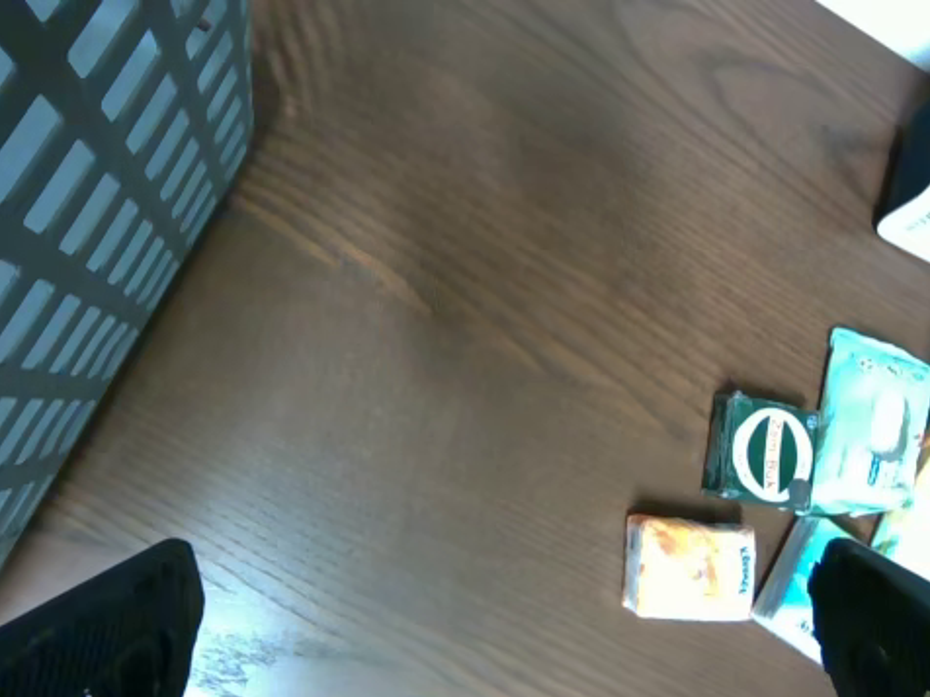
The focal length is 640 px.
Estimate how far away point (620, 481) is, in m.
0.384
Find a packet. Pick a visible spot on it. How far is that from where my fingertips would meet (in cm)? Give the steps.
Where the fingertips would meet: at (495, 577), depth ≈ 9.5 cm
Packet: at (884, 383), depth ≈ 40.9 cm
Forward = object depth - fingertip depth = 40.9 - 9.5 = 31.4 cm
Right of the fingertips ≈ 24.9 cm
Down from the fingertips ≈ -1.4 cm
Total distance = sqrt(forward^2 + right^2 + down^2) = sqrt(31.4^2 + 24.9^2 + (-1.4)^2) = 40.1 cm
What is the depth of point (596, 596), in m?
0.370
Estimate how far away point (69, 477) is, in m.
0.317
